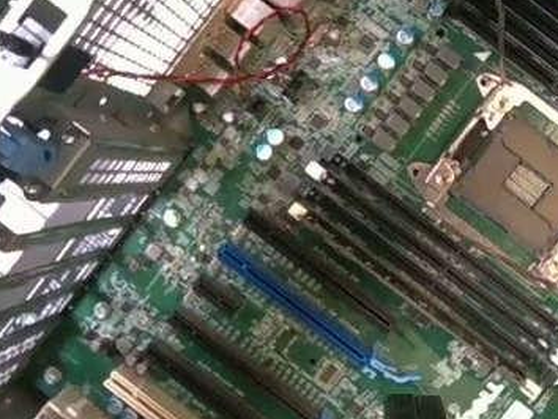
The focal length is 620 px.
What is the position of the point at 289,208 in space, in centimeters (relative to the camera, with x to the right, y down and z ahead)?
(0.6, -0.1, 31.1)

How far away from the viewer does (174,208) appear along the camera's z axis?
0.32m

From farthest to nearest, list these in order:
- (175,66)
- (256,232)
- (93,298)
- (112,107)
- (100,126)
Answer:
(93,298), (256,232), (175,66), (112,107), (100,126)

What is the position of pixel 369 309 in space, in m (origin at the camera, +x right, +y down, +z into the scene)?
(0.044, 0.048, 0.301)

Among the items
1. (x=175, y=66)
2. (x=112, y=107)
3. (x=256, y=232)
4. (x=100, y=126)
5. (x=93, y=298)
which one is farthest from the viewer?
(x=93, y=298)

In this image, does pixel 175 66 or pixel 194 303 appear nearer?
pixel 175 66

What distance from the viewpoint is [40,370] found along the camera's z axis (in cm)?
33.6

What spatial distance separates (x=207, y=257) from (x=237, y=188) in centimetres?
3.8

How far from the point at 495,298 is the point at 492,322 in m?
0.01

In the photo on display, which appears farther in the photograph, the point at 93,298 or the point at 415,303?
the point at 93,298

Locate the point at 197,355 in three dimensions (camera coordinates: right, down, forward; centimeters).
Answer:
(-4.0, 7.3, 32.4)

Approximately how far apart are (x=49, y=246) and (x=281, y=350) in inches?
4.88

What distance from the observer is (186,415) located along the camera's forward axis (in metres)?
0.32

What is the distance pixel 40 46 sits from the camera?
0.17m

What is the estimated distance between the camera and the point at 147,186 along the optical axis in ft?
0.99

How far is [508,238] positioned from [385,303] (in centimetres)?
6.9

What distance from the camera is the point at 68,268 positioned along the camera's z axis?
0.944 ft

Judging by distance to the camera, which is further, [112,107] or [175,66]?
[175,66]

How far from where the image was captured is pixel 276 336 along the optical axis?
31.7 centimetres

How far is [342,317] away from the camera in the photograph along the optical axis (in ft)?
1.02

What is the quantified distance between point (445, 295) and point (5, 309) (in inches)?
7.49

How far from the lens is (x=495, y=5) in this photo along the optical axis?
0.938 ft

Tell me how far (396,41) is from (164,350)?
0.19 m
